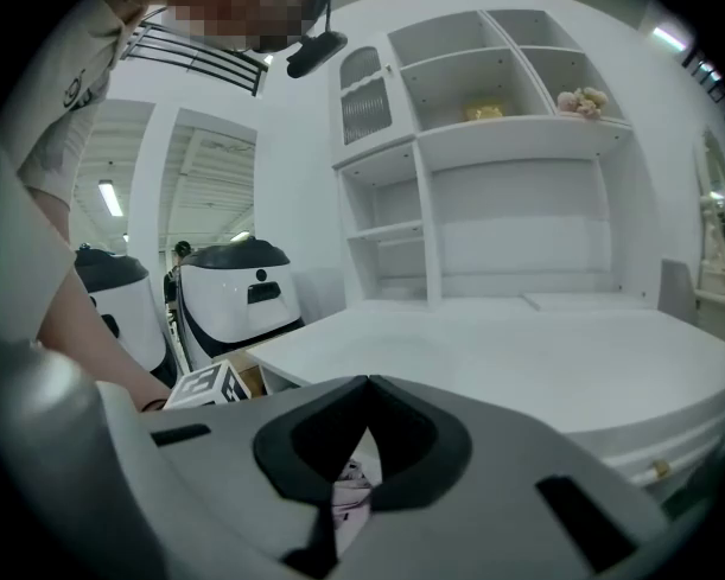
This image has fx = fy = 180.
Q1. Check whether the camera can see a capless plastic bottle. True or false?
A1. False.

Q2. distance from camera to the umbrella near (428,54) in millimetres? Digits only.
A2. Not in this picture.

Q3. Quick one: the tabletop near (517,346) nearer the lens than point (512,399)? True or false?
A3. False.

